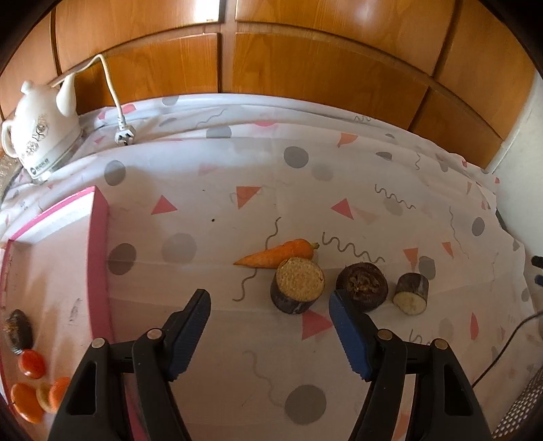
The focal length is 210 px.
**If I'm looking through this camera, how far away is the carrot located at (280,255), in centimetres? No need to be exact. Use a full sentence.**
The estimated depth of the carrot located at (280,255) from the camera is 16 cm.

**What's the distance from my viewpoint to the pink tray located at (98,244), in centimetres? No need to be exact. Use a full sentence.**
Along the camera's viewing axis, the pink tray located at (98,244) is 13 cm out.

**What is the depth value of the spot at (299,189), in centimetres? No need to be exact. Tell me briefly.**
The spot at (299,189) is at a depth of 22 cm.

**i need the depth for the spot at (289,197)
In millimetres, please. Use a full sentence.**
From where the picture was taken, the spot at (289,197) is about 212 mm away.

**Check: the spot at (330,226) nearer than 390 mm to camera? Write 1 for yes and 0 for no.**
1

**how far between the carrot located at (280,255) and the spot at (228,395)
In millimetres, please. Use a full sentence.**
The spot at (228,395) lies at a distance from the carrot located at (280,255) of about 111 mm.

